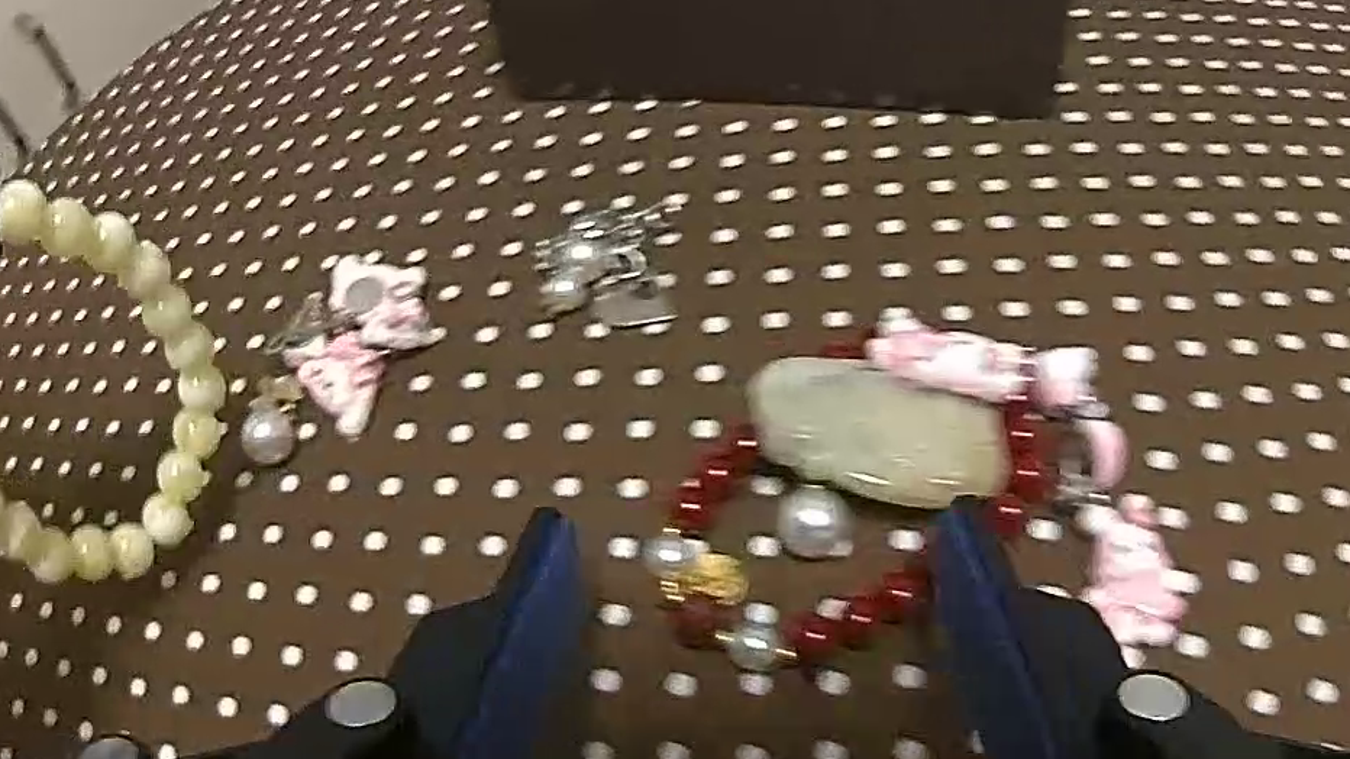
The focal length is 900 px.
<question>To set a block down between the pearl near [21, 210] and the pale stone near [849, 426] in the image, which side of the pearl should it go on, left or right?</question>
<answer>Right.</answer>
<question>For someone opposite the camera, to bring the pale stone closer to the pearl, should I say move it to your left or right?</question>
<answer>Right.</answer>
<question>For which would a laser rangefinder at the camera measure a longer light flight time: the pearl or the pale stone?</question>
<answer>The pale stone.</answer>
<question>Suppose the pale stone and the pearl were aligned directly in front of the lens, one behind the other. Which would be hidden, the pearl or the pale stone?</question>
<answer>The pale stone.</answer>
